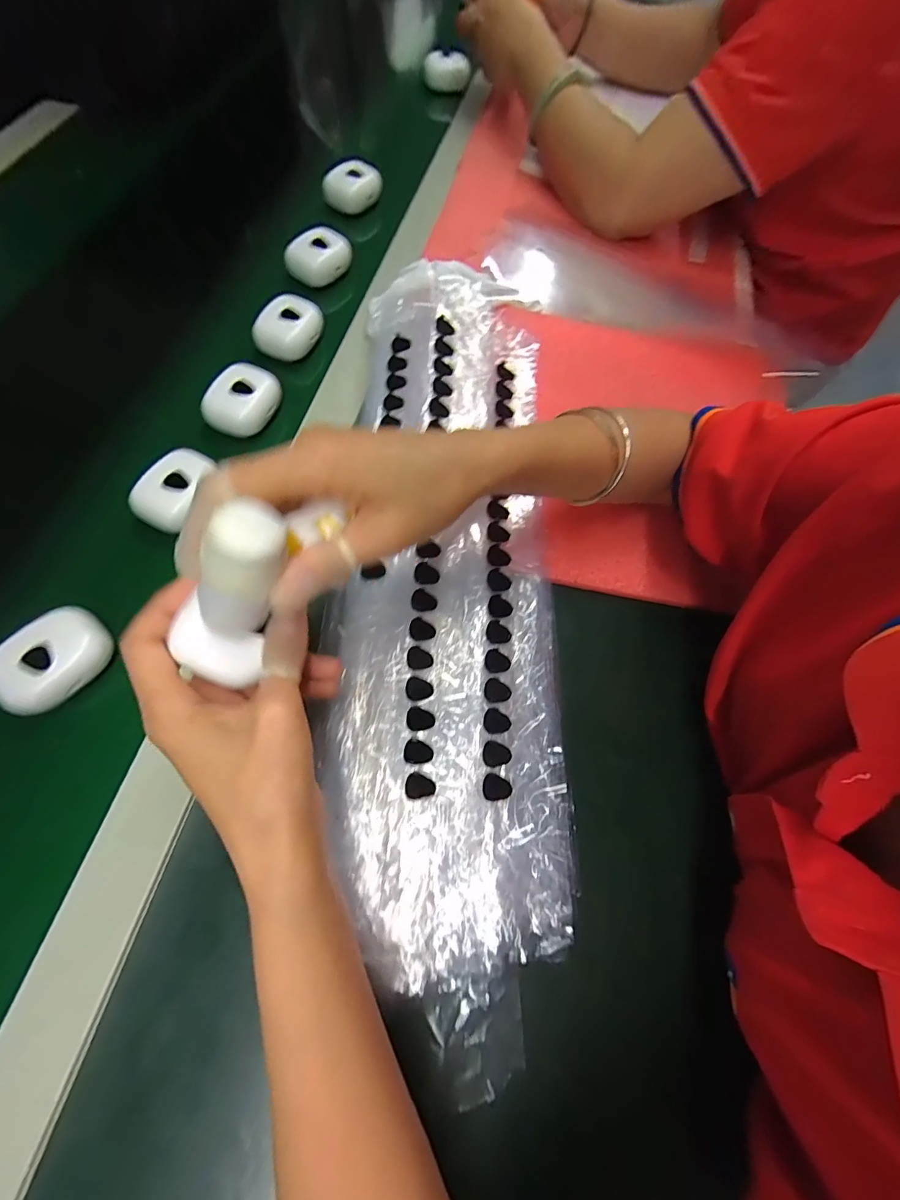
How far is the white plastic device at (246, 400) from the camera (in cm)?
34.2
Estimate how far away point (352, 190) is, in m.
0.45
